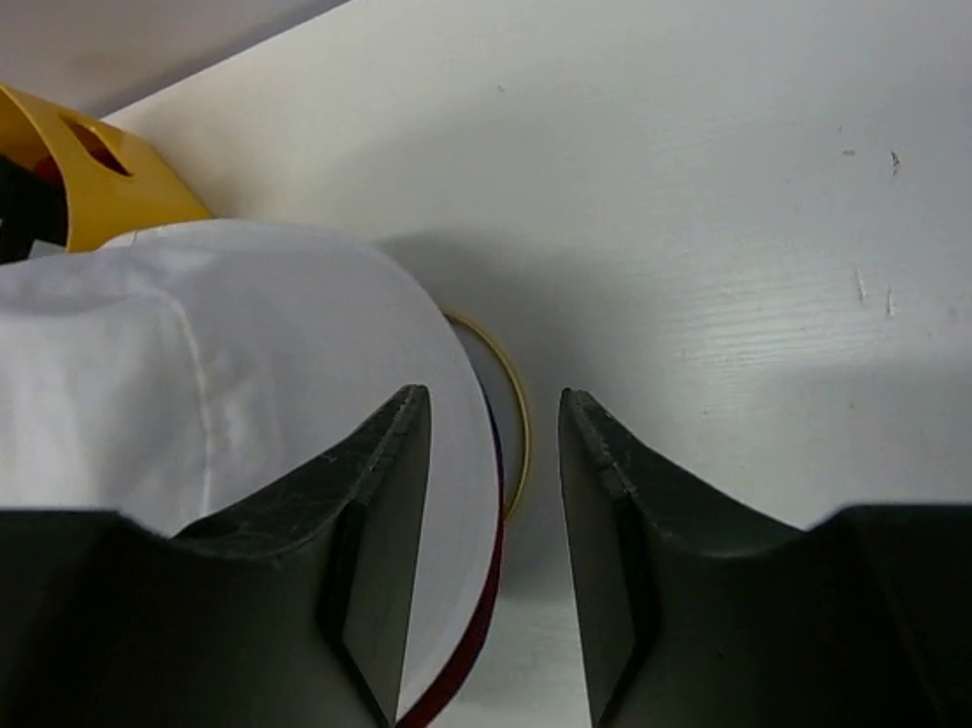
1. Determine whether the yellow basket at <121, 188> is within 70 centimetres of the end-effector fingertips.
Yep.
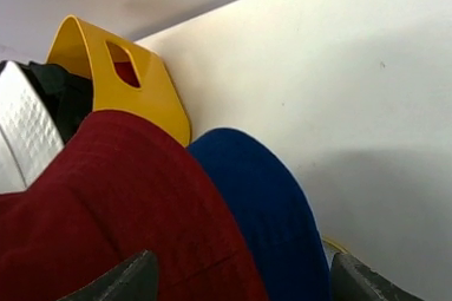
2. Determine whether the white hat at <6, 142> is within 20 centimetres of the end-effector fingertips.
Nope.
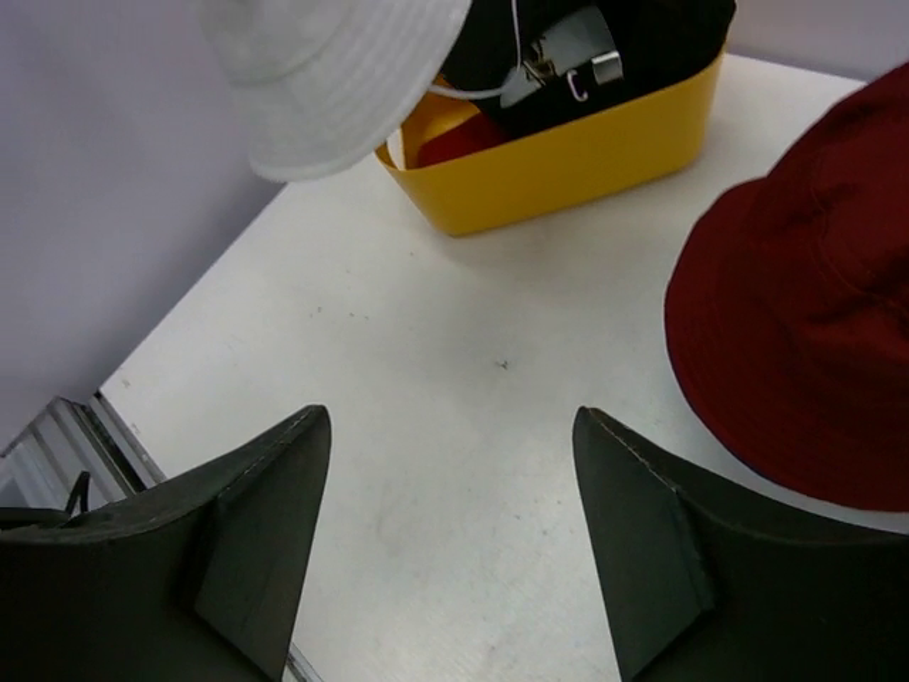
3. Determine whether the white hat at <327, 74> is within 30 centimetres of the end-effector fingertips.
Yep.
